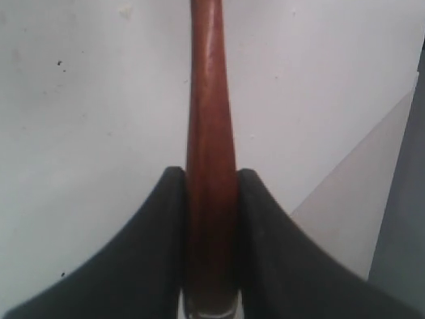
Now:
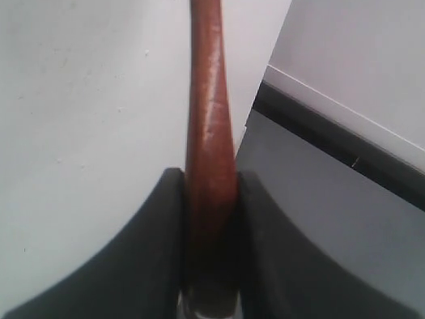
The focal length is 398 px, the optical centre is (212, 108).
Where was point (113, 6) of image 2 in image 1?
out of view
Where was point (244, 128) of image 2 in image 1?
[417, 74]
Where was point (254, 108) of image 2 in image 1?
out of view
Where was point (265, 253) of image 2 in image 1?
on the gripper
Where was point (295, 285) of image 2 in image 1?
on the gripper
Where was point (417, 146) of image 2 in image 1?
out of view
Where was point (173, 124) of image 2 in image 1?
[335, 83]
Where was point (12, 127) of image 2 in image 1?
[184, 110]
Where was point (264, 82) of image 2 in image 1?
out of view
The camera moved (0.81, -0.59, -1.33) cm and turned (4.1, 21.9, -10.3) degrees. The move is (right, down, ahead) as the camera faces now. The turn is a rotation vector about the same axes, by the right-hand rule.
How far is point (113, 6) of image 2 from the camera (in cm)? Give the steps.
In image 1: out of view, so can't triangulate
Depth: about 32.0 cm
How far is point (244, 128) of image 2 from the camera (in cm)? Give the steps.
In image 1: (417, 74)
Lens distortion: small
Corrected for the turn = (417, 74) rotated by (-4.1, -21.9, 10.3) degrees = (250, 125)
Shift in x = 250 - 244 = 6 px, too small to triangulate
Depth: about 79.6 cm
